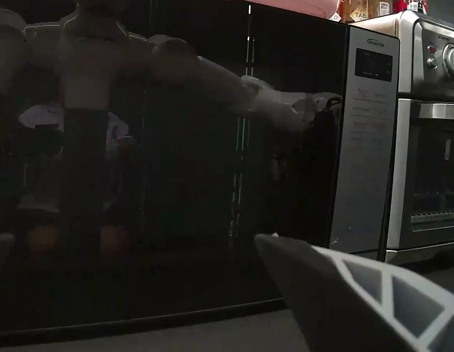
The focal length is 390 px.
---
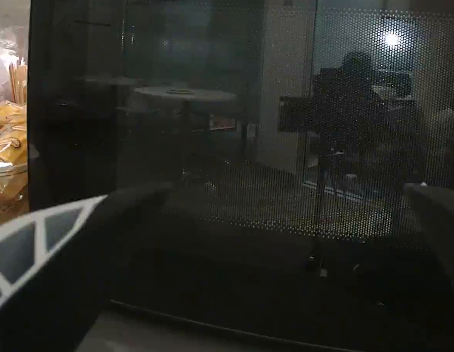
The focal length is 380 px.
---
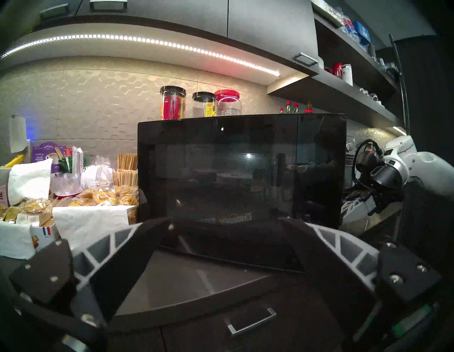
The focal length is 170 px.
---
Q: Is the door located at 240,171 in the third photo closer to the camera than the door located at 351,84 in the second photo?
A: No.
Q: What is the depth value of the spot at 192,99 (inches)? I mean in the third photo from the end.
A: 13.0 inches.
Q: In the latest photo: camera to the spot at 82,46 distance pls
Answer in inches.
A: 20.0 inches.
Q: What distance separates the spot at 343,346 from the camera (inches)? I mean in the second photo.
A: 10.2 inches.
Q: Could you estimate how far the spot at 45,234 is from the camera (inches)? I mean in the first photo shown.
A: 11.1 inches.
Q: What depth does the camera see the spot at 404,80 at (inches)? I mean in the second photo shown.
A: 7.8 inches.
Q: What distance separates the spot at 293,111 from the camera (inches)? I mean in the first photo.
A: 15.4 inches.
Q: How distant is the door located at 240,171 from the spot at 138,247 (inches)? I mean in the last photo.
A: 9.8 inches.
